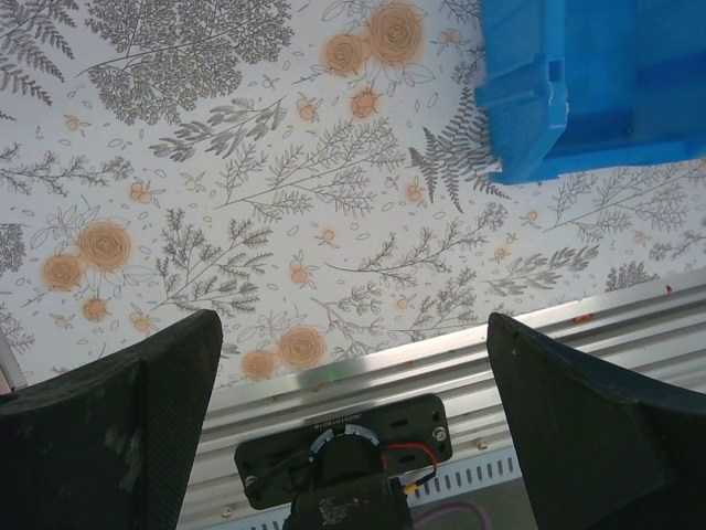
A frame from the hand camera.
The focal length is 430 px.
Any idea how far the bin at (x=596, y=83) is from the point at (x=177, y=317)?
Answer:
40.0 cm
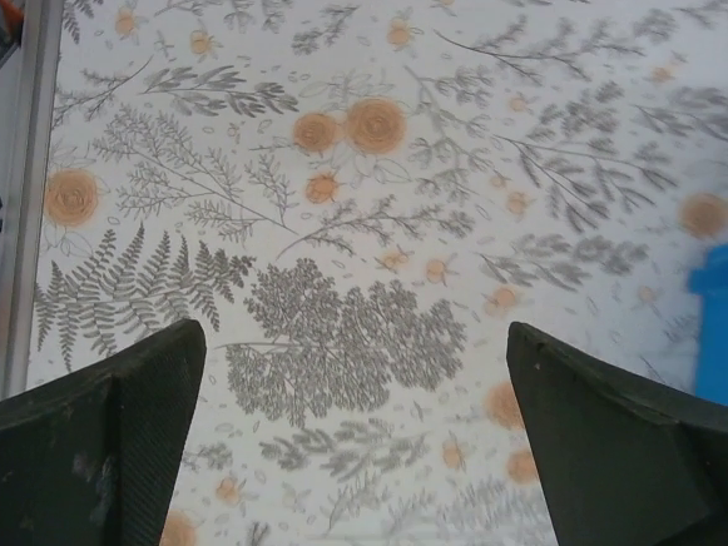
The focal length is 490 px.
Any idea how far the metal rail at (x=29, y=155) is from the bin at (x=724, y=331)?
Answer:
48.4 cm
